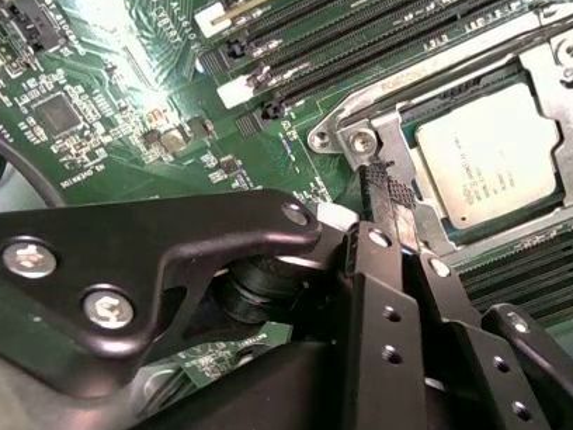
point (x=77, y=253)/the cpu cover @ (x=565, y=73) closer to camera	point (x=77, y=253)
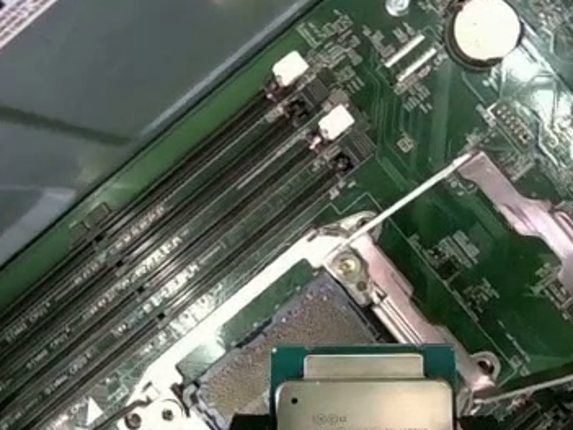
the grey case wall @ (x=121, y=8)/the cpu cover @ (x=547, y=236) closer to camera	grey case wall
